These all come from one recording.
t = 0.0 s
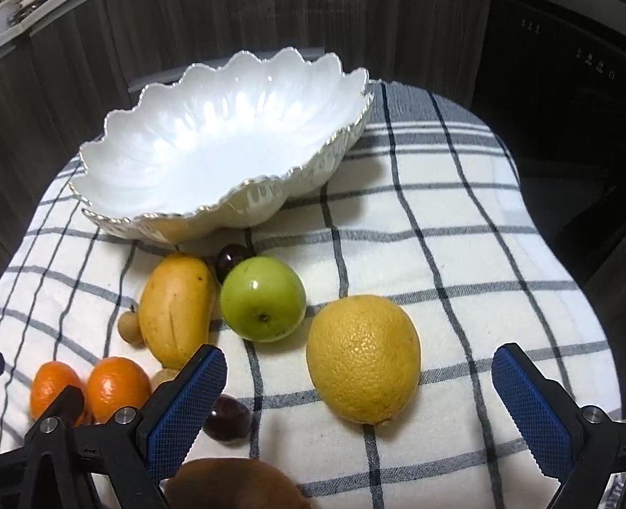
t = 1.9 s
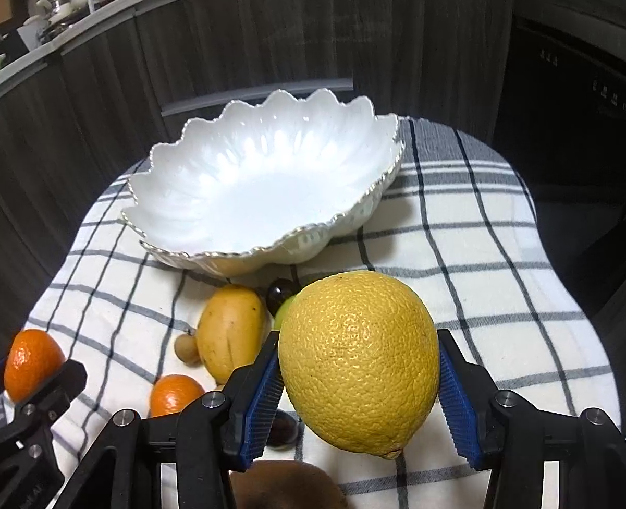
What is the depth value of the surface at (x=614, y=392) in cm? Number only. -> 14.1
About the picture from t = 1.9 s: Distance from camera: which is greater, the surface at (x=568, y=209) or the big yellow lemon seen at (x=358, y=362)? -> surface at (x=568, y=209)
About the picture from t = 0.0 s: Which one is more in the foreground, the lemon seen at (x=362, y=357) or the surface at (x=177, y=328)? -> lemon seen at (x=362, y=357)
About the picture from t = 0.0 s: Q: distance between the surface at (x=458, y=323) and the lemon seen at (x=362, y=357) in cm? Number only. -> 8.7
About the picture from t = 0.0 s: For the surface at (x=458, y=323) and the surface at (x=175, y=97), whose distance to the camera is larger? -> surface at (x=175, y=97)
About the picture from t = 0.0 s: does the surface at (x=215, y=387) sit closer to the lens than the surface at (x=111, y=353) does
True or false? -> true
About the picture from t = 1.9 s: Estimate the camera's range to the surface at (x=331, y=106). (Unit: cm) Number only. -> 36.6
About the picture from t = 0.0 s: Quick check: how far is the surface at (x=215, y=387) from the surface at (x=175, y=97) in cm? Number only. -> 35.3
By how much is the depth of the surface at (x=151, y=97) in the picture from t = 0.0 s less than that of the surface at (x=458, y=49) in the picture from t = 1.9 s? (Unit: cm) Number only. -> 31.3
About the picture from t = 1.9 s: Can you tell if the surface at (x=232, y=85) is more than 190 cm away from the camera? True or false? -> false
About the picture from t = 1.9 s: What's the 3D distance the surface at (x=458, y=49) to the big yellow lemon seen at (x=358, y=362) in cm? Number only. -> 85.1
